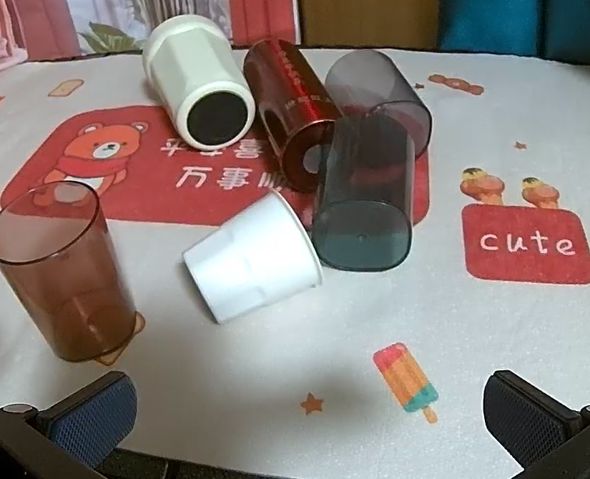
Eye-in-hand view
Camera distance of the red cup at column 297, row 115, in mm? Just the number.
388
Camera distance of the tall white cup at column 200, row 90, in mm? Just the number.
416
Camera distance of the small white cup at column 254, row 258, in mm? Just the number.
293
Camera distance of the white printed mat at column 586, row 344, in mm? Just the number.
283
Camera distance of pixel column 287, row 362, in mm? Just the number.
298
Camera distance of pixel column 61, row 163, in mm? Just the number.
475
